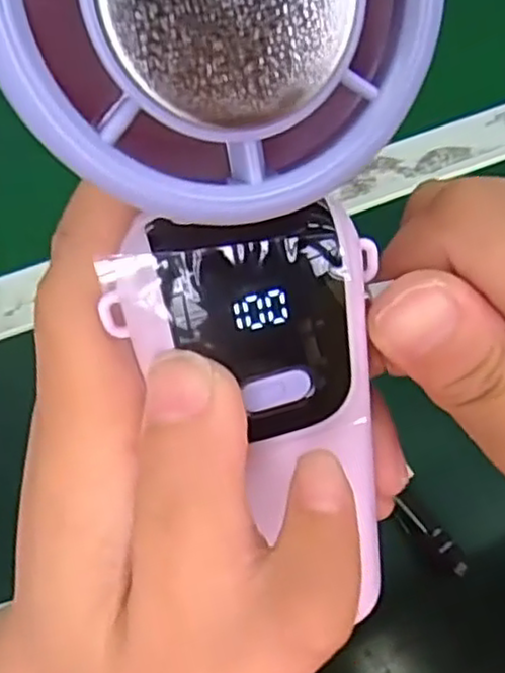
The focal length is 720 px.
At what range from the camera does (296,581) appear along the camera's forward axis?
10.9 cm

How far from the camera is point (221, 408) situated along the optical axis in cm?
11.6

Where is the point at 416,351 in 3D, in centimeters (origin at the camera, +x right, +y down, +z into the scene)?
(3.1, 0.3, 13.1)

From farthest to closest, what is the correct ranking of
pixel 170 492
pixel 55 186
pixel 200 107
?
pixel 55 186 > pixel 170 492 > pixel 200 107

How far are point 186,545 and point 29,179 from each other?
0.802 m

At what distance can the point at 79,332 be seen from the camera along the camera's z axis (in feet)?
0.419

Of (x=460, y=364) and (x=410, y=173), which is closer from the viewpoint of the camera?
(x=460, y=364)

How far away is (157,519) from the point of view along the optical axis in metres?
0.113

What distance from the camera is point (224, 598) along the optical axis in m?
0.111

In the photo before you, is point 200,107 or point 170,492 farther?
point 170,492

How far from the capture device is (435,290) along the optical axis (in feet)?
0.417

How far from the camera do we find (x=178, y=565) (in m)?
0.112

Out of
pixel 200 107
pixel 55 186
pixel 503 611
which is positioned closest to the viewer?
pixel 200 107

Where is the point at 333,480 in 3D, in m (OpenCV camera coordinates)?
(0.013, 0.024, 0.116)

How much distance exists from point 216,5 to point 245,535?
0.247 ft

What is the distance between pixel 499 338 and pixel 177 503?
6.6 centimetres

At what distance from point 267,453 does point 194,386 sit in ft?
0.082

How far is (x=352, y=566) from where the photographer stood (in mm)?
113

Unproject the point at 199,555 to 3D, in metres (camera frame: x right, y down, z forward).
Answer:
(-0.008, 0.034, 0.112)

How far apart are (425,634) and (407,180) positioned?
283 mm

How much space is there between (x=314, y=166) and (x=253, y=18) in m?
0.020

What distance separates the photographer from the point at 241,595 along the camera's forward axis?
11.1cm

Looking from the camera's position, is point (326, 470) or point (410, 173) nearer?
point (326, 470)
